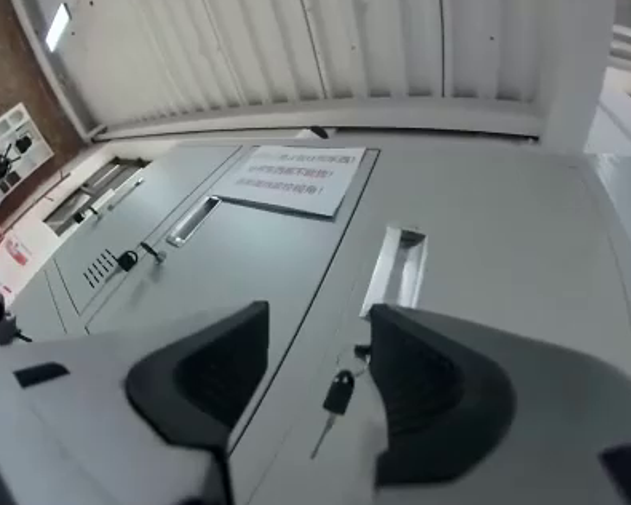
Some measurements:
proximity winner the key at pixel 339,393 vs the spot at 358,117:
The key at pixel 339,393.
lens-to-spot at 144,278 distance:
11.4 inches.
the key at pixel 339,393 distance from the spot at 331,115:
55.6 inches.
depth at the spot at 484,232:
8.5 inches.
the spot at 131,64 to the spot at 280,368 depth separation:
58.5 inches.
